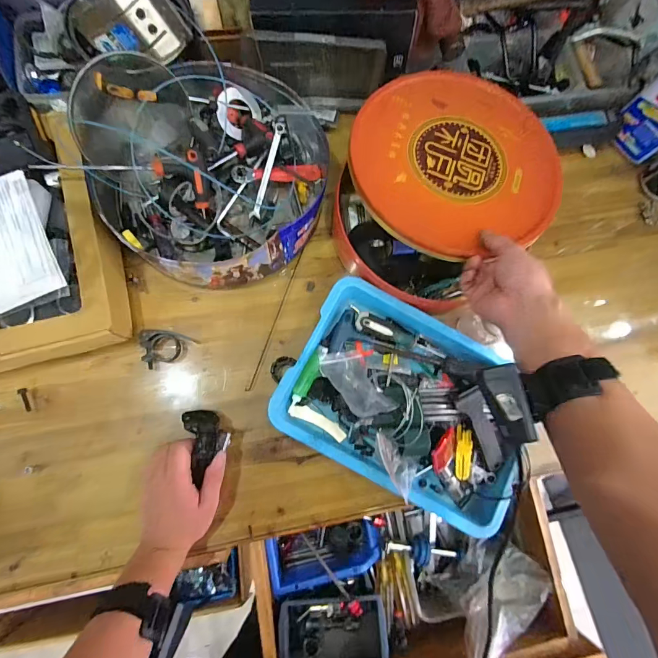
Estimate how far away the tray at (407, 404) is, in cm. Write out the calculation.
Endpoints: (281, 375), (511, 501)
Physical size ≈ 34.0 cm
Size in pixels = √((511 − 281)² + (501 − 375)²) = 262 px
Focal length ≈ 370 px
Depth = focal length × physical size / size in pixels = 370 × 34.0 / 262 = 48.0 cm
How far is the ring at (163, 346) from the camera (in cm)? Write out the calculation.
Endpoints: (141, 359), (199, 341)
Physical size ≈ 8.1 cm
Size in pixels = √((199 − 141)² + (359 − 341)²) = 61 px
Depth = focal length × physical size / size in pixels = 370 × 8.1 / 61 = 49.1 cm
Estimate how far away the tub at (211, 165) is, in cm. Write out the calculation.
Endpoints: (76, 144), (328, 144)
Physical size ≈ 34.8 cm
Size in pixels = 328 − 76 = 252 px
Depth = focal length × physical size / size in pixels = 370 × 34.8 / 252 = 51.1 cm
